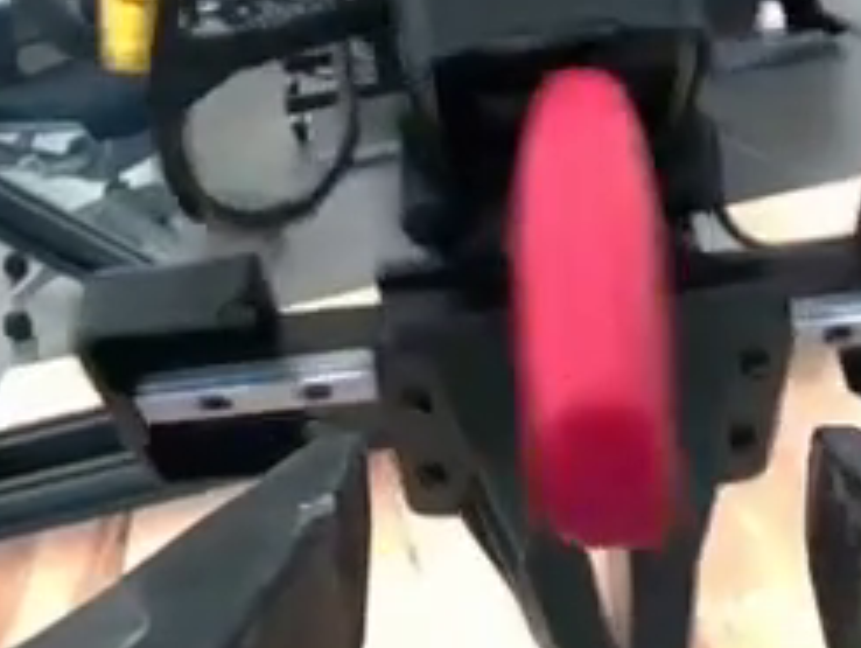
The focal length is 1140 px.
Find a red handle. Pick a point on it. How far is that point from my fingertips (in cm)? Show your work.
Where the fingertips would meet: at (593, 479), depth ≈ 10.9 cm
Red handle: at (593, 348), depth ≈ 11.0 cm
Forward = object depth - fingertip depth = 11.0 - 10.9 = 0.1 cm
Right of the fingertips ≈ 0.0 cm
Down from the fingertips ≈ -1.2 cm
Distance = sqrt(forward^2 + right^2 + down^2) = sqrt(0.1^2 + 0.0^2 + (-1.2)^2) = 1.2 cm
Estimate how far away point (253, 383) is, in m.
0.216
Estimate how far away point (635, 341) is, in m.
0.111
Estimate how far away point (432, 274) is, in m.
0.208
